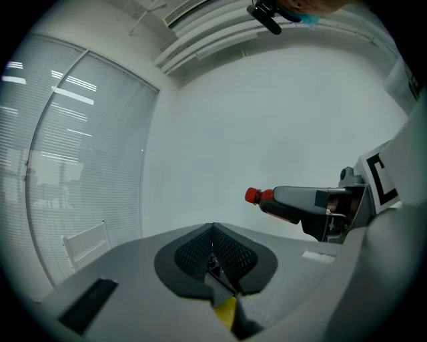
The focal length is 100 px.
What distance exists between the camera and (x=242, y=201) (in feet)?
2.18

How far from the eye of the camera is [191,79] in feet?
4.18

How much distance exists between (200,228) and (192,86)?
1.74 meters

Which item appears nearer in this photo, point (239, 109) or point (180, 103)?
point (239, 109)

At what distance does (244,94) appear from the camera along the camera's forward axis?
0.78m

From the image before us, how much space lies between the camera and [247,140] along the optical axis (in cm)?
71.6

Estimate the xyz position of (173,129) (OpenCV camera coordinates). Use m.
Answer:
(-0.509, -0.545, 1.192)

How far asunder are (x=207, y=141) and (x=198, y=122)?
0.949 ft

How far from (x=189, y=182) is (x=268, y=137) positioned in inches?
29.50

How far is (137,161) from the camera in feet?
3.10

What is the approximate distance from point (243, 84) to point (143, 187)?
1.49 metres

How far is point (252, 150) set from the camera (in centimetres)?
68.6

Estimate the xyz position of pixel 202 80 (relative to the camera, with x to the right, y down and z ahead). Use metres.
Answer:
(-0.162, -1.275, 1.133)

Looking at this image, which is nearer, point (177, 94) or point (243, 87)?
point (243, 87)

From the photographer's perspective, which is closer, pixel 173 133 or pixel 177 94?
pixel 173 133

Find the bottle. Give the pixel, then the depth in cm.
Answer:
(272,206), 13.3 cm

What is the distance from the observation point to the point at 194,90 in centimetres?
115.9

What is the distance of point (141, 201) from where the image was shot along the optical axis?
3.029ft
